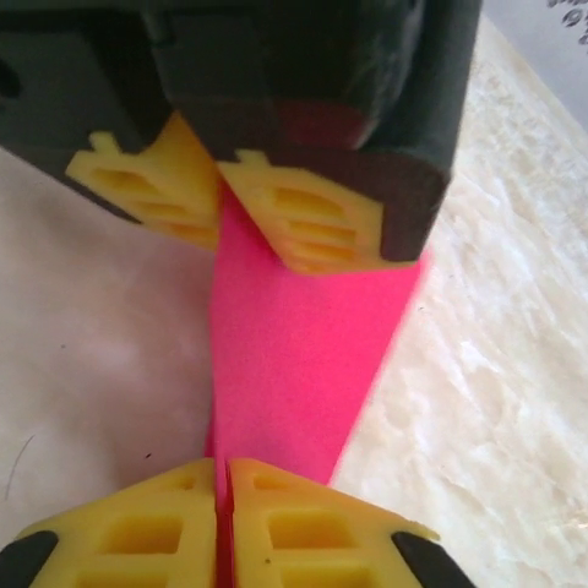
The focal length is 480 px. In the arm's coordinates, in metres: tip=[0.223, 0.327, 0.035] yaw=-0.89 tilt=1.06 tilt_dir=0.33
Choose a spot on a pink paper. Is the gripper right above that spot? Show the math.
Pink paper: at (301, 342)
Where the gripper would land: (166, 497)
Error right in the picture ≈ 0.025 m
Error up in the picture ≈ 0.037 m
Picture right, in the arm's axes = (cos(yaw), sin(yaw)) = (cos(-0.89), sin(-0.89)) = (0.629, -0.777)
Picture up, in the arm's axes = (-sin(yaw), cos(yaw)) = (0.777, 0.629)
Move = error right × picture right + error up × picture up = 0.025 × (0.629, -0.777) + 0.037 × (0.777, 0.629) = (0.044, 0.004) m
New position = tip + move = (0.223, 0.327) + (0.044, 0.004) = (0.267, 0.331) m
Length of the move = √(0.044² + 0.004²) = 0.044 m
Lined up (within 0.02 m)? 0.044 ≥ 0.02, so no
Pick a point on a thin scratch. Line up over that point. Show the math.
Thin scratch: at (32, 435)
Where the gripper would land: (166, 497)
Error right in the picture ≈ -0.033 m
Error up in the picture ≈ 0.011 m
Picture right, in the arm's axes = (cos(yaw), sin(yaw)) = (cos(-0.89), sin(-0.89)) = (0.629, -0.777)
Picture up, in the arm's axes = (-sin(yaw), cos(yaw)) = (0.777, 0.629)
Move = error right × picture right + error up × picture up = -0.033 × (0.629, -0.777) + 0.011 × (0.777, 0.629) = (-0.012, 0.033) m
New position = tip + move = (0.223, 0.327) + (-0.012, 0.033) = (0.211, 0.360) m
Length of the move = √((-0.012)² + 0.033²) = 0.035 m
Lined up before moving (within 0.02 m)? 0.035 ≥ 0.02, so no
